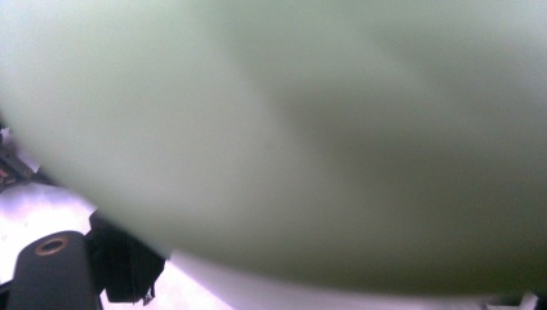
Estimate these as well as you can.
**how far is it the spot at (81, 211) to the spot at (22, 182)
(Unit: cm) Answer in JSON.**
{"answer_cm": 6.2}

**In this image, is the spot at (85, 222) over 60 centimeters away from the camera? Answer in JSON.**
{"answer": false}

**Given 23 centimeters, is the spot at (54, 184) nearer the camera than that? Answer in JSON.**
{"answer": false}

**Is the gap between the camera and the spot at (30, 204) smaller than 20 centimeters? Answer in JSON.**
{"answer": false}

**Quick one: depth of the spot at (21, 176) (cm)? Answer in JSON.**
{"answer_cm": 28.5}

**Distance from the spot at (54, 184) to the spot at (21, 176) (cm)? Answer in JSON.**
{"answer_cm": 2.9}

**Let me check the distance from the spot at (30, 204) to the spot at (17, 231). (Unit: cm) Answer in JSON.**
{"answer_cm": 3.1}

